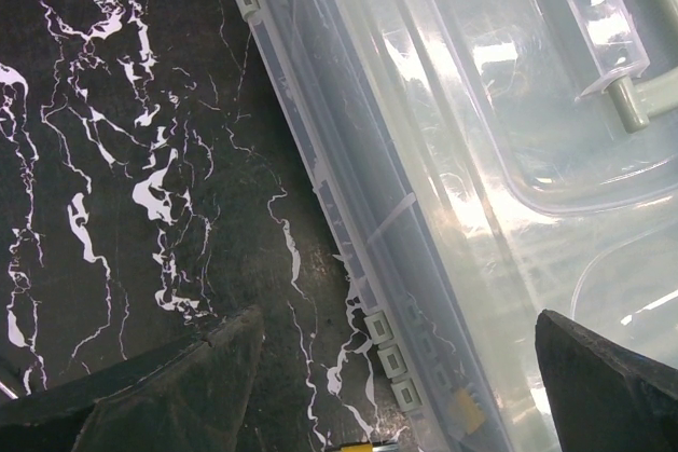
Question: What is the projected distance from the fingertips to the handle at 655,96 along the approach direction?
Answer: 8.5 centimetres.

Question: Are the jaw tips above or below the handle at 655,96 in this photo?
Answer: Below.

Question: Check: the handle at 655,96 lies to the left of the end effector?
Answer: No.

